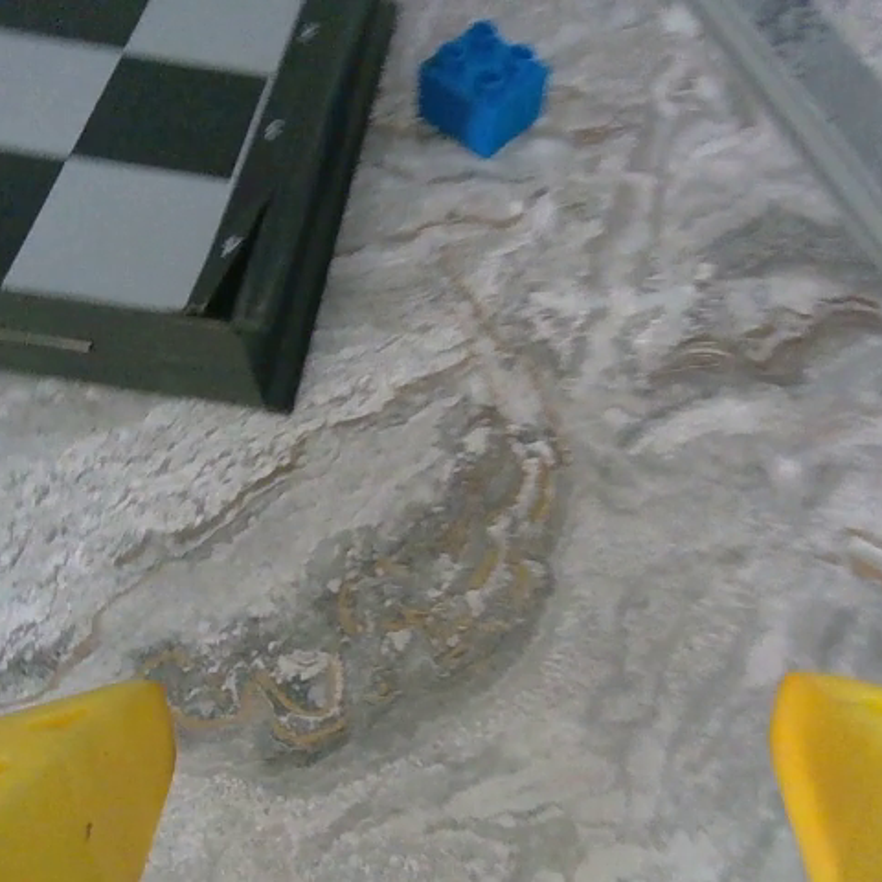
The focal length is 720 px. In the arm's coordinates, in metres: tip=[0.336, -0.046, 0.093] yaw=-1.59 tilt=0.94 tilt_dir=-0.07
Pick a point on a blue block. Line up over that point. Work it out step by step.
Blue block: at (484, 83)
Where the gripper would land: (447, 763)
Gap right in the image ≈ 0.010 m
Gap up in the image ≈ 0.197 m
Image right, in the arm's axes = (cos(yaw), sin(yaw)) = (cos(-1.59), sin(-1.59)) = (-0.019, -1.000)
Image up, in the arm's axes = (-sin(yaw), cos(yaw)) = (1.000, -0.019)
Move = gap right · image right + gap up · image up = 0.010 · (-0.019, -1.000) + 0.197 · (1.000, -0.019) = (0.197, -0.014) m
Goal = tip + move = (0.336, -0.046) + (0.197, -0.014) = (0.533, -0.060) m
Distance to move = √(0.197² + (-0.014)²) = 0.197 m
Lined up to begin with (within 0.02 m)? 0.197 ≥ 0.02, so no
